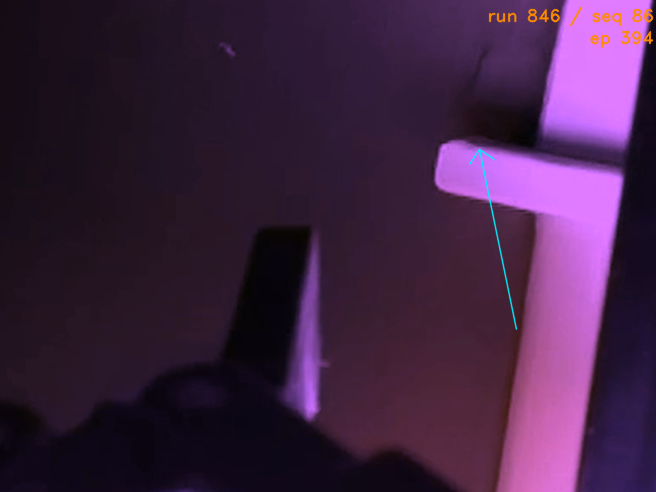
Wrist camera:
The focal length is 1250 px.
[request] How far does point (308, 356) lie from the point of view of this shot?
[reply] approximately 15.2 centimetres
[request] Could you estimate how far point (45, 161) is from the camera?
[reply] approximately 57.8 centimetres
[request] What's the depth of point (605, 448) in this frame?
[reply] approximately 15.9 centimetres
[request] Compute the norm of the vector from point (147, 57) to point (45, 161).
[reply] approximately 8.1 centimetres
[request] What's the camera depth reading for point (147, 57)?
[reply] approximately 53.2 centimetres
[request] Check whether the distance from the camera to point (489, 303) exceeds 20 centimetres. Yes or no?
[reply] yes
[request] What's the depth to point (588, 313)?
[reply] approximately 41.7 centimetres
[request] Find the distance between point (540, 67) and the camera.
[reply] approximately 42.3 centimetres
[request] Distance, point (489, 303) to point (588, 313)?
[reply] approximately 4.3 centimetres
